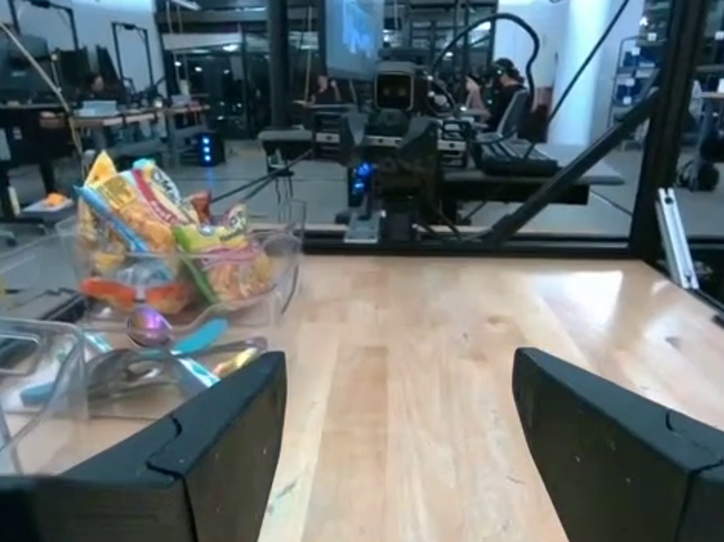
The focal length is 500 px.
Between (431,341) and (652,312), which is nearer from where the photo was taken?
(431,341)

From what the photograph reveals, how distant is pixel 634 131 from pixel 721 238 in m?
0.243

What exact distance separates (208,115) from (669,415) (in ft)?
18.425

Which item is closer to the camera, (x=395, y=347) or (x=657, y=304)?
(x=395, y=347)

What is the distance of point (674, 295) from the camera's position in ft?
1.999

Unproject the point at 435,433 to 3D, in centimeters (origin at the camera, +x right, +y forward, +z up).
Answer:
(5.4, 36.8, -12.1)

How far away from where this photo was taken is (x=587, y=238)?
78.8cm

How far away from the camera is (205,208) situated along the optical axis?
611 mm

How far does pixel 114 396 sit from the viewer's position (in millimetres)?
393

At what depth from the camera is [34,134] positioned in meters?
4.081

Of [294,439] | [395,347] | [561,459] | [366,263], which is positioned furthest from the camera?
[366,263]

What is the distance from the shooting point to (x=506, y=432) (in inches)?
14.56

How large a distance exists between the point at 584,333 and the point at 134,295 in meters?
0.477

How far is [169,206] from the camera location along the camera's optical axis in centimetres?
55.4

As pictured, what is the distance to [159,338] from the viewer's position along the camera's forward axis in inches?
18.34

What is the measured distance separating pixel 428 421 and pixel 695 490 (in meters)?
0.337

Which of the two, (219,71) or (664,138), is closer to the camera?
(664,138)

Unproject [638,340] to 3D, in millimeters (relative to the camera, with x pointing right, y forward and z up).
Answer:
(277, 503, -70)

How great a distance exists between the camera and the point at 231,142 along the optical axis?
5.279 metres

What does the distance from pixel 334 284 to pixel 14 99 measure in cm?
444.8

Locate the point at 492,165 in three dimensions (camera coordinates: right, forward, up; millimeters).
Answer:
(270, 1040, 220)

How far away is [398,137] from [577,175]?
0.287m

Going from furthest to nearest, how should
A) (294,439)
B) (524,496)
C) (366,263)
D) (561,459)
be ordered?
(366,263) → (294,439) → (524,496) → (561,459)
